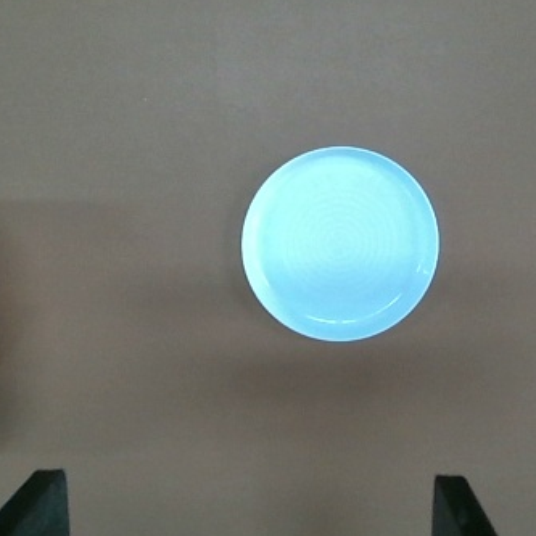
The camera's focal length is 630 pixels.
Q: Tool tip moves 1 m along its heading. Still short of the blue plate seen at (338, 240) afterwards?
A: no
Q: wrist cam: the blue plate seen at (338, 240) above or below the jaws' center line, how far
A: 0.031 m up
Q: How far do the fingertips need to slide left or right to match up with the blue plate seen at (338, 240)?
A: 0.053 m to the right
